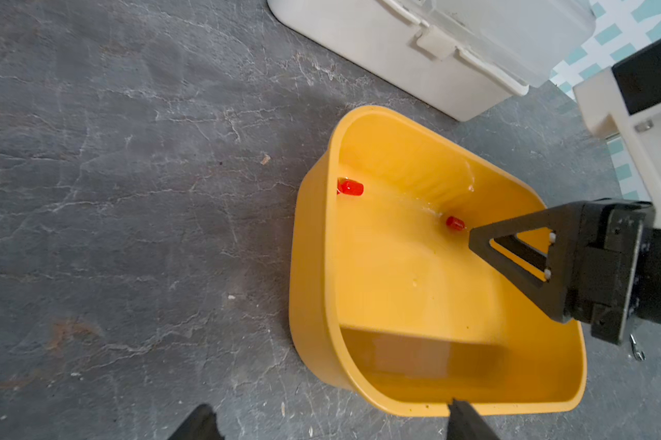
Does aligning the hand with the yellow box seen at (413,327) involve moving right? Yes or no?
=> yes
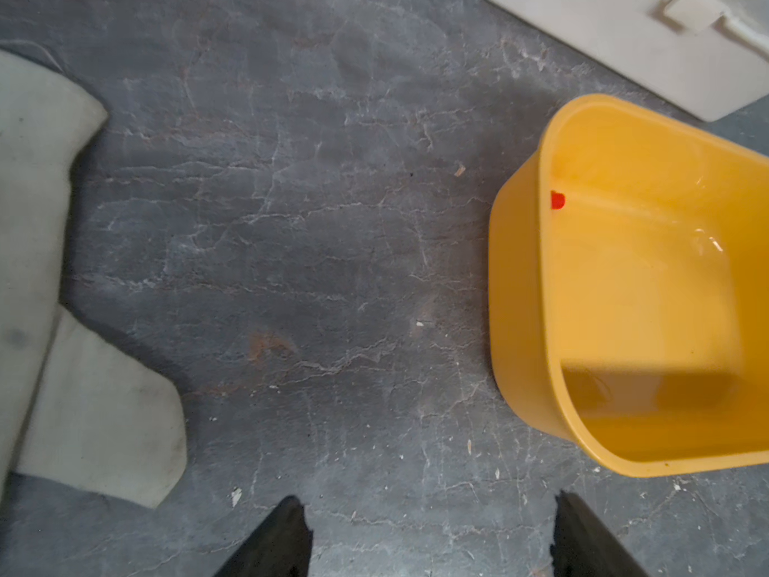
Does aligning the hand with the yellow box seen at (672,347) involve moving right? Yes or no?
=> yes
